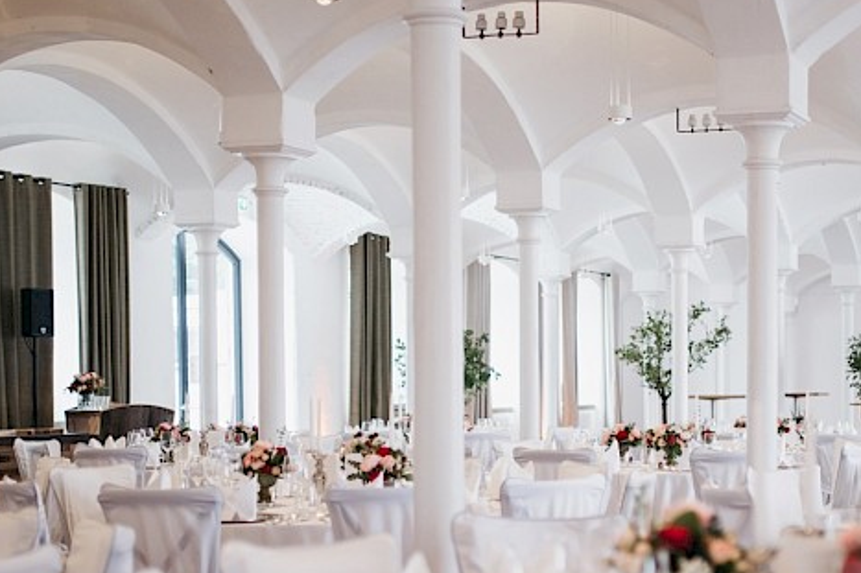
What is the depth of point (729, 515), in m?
7.246
